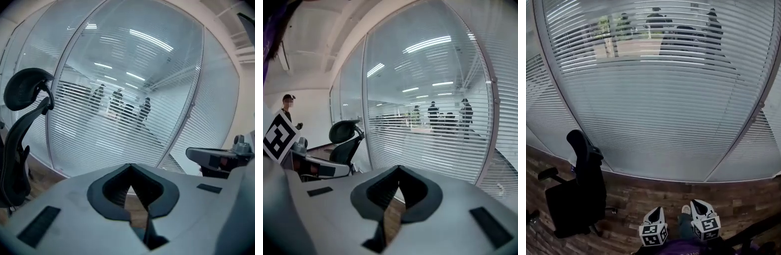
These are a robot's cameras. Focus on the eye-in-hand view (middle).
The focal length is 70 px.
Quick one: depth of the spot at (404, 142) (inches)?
Maybe 20.8 in.
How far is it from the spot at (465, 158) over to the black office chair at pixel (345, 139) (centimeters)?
roughly 79.6 cm
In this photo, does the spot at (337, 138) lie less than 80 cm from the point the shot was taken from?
Yes
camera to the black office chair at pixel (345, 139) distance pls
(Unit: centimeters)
The black office chair at pixel (345, 139) sits about 54.1 cm away.
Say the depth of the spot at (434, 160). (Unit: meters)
The depth is 0.395 m.
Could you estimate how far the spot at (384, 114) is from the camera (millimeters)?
I'd estimate 617 mm.
